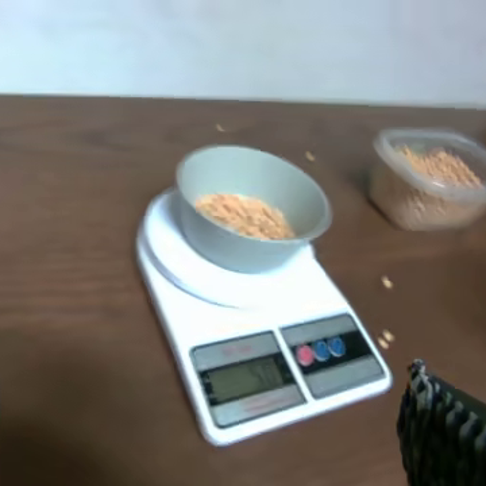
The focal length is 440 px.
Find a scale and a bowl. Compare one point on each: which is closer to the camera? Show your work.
Scale: at (278, 357), depth ≈ 30.6 cm
Bowl: at (224, 169), depth ≈ 37.5 cm
Compare the depths: 30.6 < 37.5
Closer: scale
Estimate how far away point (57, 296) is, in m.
0.325
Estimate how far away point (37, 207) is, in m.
0.391
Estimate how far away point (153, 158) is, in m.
0.492
